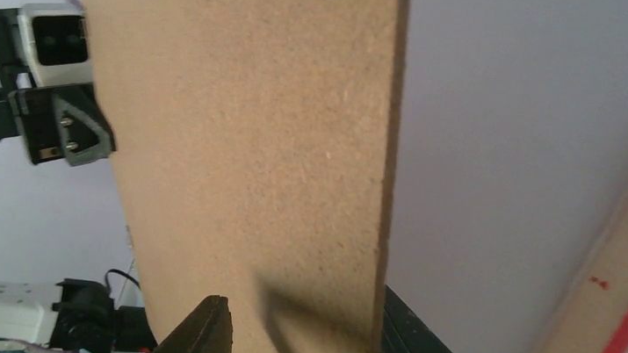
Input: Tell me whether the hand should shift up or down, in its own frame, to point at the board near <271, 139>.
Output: Shift up.
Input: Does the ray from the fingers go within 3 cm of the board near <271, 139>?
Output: no
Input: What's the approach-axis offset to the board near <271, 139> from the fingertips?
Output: The board near <271, 139> is 1.2 cm ahead.
